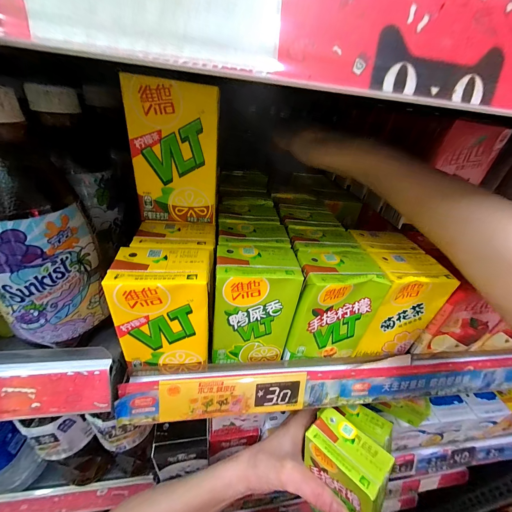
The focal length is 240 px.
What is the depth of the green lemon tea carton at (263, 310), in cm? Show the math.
Endpoints: (257, 243), (257, 361)
Physical span ~ 10.2 cm
Span in the image = 361 - 243 = 118 px
Distance from the camera = focal length * physical span / span in the image = 240 * 10.2 / 118 = 20.7 cm
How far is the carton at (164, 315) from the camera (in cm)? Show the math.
Endpoints: (158, 246), (158, 366)
Physical span ~ 9.6 cm
Span in the image = 366 - 246 = 120 px
Distance from the camera = focal length * physical span / span in the image = 240 * 9.6 / 120 = 19.2 cm
